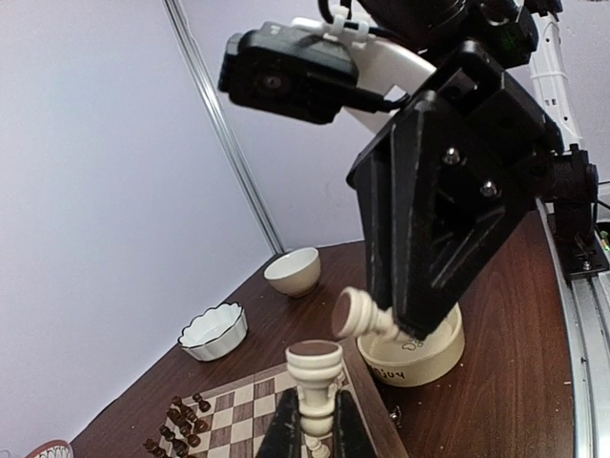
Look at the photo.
The depth of the round cream tub at (424, 352) is 0.312 m.
The depth of the spot at pixel (305, 36) is 0.111 m.
The depth of the spot at pixel (172, 129) is 0.760 m.
The depth of the spot at pixel (50, 179) is 0.497 m.
The depth of the spot at pixel (277, 311) is 0.605 m.
